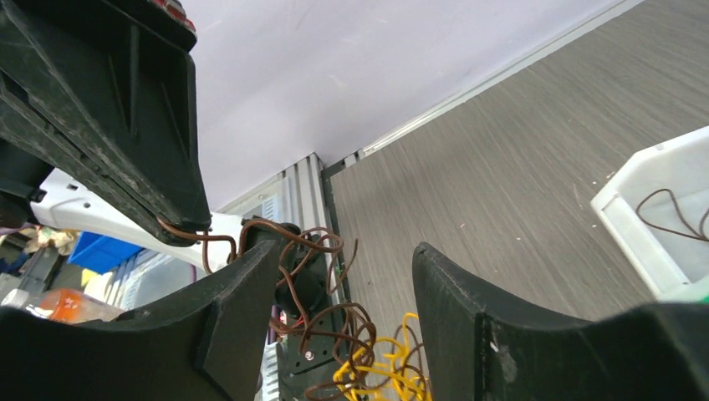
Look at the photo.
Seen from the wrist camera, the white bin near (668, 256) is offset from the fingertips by 25cm right.
